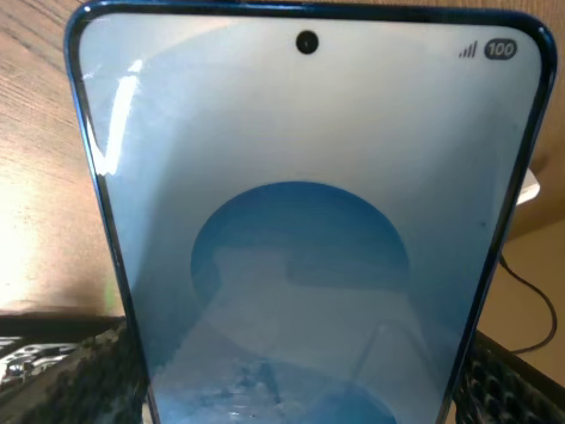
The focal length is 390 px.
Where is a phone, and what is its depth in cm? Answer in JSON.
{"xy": [309, 131], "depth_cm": 6.6}
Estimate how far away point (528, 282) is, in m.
0.783
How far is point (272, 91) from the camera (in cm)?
6.3
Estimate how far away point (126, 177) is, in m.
0.071
